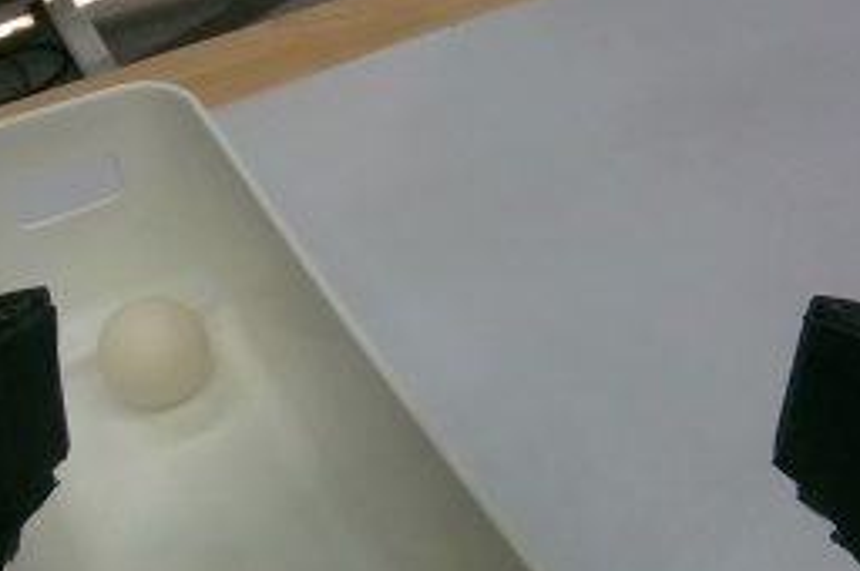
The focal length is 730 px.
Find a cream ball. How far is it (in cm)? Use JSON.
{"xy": [152, 350], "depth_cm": 25.2}
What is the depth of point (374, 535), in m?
0.24
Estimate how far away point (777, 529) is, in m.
0.25
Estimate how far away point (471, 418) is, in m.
0.28
